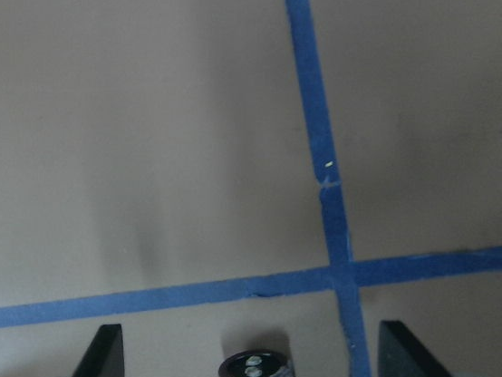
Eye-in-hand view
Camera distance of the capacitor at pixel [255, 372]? 16.4 cm
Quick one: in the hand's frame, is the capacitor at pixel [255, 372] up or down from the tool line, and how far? Down 1.8 cm
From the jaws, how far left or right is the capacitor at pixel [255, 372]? Right 0.3 cm
